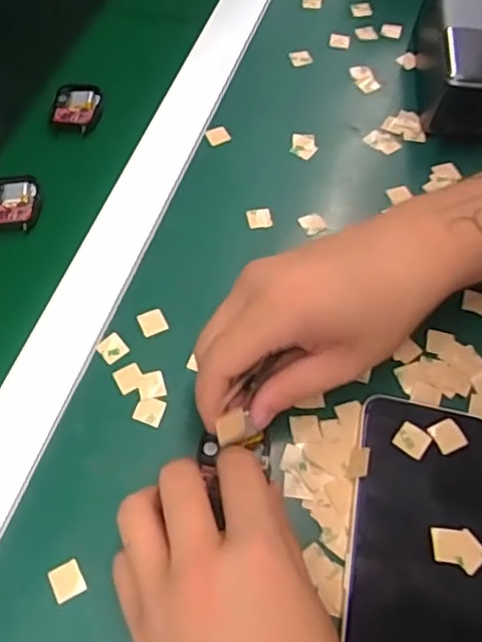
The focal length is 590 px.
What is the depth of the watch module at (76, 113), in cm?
46.2
